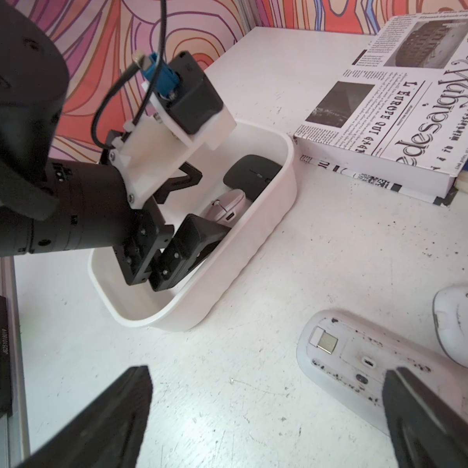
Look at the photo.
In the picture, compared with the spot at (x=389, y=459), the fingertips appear higher.
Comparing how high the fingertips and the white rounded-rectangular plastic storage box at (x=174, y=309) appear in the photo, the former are lower.
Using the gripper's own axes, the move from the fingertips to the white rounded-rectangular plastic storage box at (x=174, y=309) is 88 mm to the left, 71 mm down and 115 mm forward.
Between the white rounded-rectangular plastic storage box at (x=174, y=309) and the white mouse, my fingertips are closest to the white rounded-rectangular plastic storage box.
